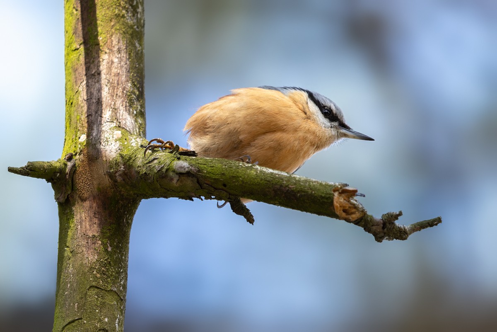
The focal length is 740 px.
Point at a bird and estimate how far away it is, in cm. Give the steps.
Pixel: (266, 127)
Endpoints: (149, 143), (370, 137)
Size in the image = √((370 - 149)² + (143 - 137)²) = 221 px
Actual size ≈ 13.4 cm
Distance from the camera = focal length × actual size / size in the image = 740 × 13.4 / 221 = 44.9 cm
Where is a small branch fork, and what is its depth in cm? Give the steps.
Pixel: (229, 187)
Endpoints: (8, 169), (440, 219)
Size in the image = √((440 - 8)² + (219 - 169)²) = 435 px
Actual size ≈ 20.3 cm
Distance from the camera = focal length × actual size / size in the image = 740 × 20.3 / 435 = 34.5 cm
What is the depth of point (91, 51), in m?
0.421
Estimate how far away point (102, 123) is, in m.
0.404
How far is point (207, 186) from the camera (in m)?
0.348
